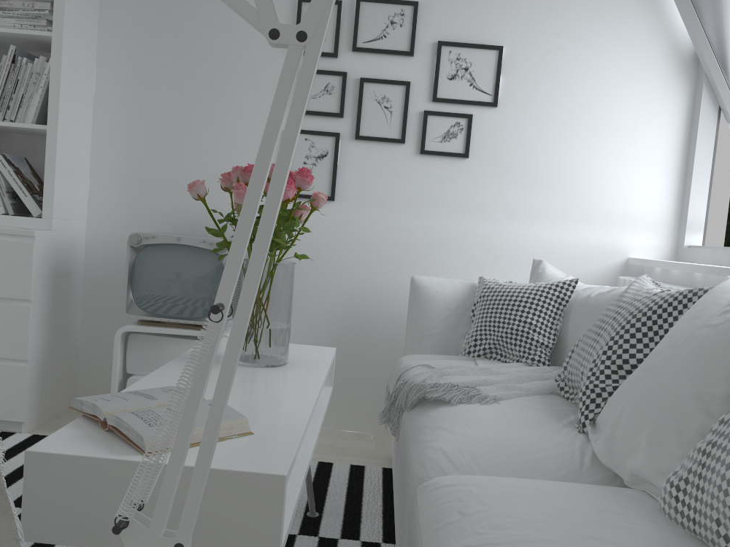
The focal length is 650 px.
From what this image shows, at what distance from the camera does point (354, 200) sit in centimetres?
294

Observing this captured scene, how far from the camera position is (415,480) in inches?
60.9

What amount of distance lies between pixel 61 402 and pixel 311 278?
1.24 metres

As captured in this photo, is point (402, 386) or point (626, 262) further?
point (626, 262)

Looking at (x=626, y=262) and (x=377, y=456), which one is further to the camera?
(x=626, y=262)

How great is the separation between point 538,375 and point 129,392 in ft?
4.30

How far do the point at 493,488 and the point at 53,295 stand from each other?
2.16m

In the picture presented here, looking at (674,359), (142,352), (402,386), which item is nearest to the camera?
(674,359)

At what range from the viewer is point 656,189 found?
2903mm

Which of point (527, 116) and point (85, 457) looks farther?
point (527, 116)

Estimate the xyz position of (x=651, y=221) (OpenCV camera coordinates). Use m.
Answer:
(1.29, -0.23, 2.91)

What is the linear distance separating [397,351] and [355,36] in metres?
1.43

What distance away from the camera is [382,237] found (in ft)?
9.68

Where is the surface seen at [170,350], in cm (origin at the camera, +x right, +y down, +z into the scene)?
(-79, 31, 262)

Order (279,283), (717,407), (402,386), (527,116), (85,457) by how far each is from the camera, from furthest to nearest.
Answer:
(527,116)
(402,386)
(279,283)
(717,407)
(85,457)

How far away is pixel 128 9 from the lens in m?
2.91

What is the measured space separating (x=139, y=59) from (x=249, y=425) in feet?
7.15

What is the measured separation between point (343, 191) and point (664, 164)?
4.74 ft

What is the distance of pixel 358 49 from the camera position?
288 cm

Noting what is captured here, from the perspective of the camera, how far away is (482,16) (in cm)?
287

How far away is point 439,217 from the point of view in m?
2.94

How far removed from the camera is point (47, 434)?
2.63 m

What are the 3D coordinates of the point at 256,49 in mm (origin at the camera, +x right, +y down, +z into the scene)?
(-487, -1009, 2909)
